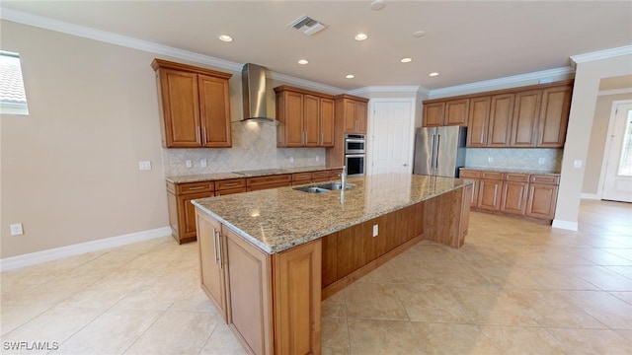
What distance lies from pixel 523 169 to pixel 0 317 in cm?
714

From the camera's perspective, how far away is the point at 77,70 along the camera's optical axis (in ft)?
9.13

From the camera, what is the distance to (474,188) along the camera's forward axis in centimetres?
480

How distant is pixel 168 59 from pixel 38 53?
1244 mm

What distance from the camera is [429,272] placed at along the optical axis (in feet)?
8.27

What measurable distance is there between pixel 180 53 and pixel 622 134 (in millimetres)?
9085

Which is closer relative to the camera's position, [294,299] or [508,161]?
[294,299]

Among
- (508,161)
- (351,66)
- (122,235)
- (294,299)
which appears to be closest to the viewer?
(294,299)

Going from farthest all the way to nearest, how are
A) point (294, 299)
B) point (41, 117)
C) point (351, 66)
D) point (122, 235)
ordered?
1. point (351, 66)
2. point (122, 235)
3. point (41, 117)
4. point (294, 299)

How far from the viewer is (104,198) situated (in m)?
3.05

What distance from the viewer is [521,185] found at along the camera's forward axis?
419cm

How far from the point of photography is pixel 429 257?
2.85 m

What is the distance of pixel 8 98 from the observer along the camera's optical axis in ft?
8.16

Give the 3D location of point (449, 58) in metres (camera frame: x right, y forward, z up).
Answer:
(2.01, 3.58, 1.79)

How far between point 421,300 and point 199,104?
11.5 ft

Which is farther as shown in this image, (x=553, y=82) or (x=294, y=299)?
(x=553, y=82)

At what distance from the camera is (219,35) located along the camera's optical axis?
2.91 metres

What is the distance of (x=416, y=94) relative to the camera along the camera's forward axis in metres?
5.28

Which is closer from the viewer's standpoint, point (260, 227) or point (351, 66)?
point (260, 227)

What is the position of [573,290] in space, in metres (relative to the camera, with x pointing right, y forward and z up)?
(2.38, 2.20, -1.04)

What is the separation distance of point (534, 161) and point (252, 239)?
5.65 metres

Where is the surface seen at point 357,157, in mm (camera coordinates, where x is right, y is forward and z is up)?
(939, 5328, 453)

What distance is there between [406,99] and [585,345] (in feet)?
15.4
